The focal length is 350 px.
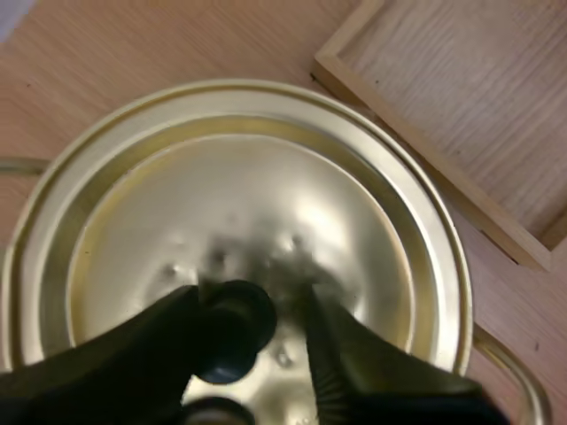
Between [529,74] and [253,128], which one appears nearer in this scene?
[253,128]

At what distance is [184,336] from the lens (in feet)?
0.36

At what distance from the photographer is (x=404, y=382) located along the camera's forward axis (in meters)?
0.06

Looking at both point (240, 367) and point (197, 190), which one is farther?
point (197, 190)

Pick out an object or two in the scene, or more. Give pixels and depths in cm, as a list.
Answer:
- loop handle [509,363]: 19.6 cm
- lid [267,169]: 13.0 cm
- black knob [232,327]: 10.9 cm

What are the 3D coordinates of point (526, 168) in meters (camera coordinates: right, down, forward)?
(0.128, -0.021, 0.183)

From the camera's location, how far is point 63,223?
12.7cm

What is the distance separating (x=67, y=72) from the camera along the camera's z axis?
198 mm

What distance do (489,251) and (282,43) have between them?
0.17m

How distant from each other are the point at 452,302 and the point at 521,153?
0.358 ft

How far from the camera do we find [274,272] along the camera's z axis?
134mm

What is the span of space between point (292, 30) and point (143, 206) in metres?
0.13

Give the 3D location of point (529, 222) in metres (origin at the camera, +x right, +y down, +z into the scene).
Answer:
(0.130, 0.008, 0.184)

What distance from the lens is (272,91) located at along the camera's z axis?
12.3cm

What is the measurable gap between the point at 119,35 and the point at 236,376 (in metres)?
0.19

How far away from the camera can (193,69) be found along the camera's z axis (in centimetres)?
19.5

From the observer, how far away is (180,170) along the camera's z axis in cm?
13.4

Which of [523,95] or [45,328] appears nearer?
[45,328]
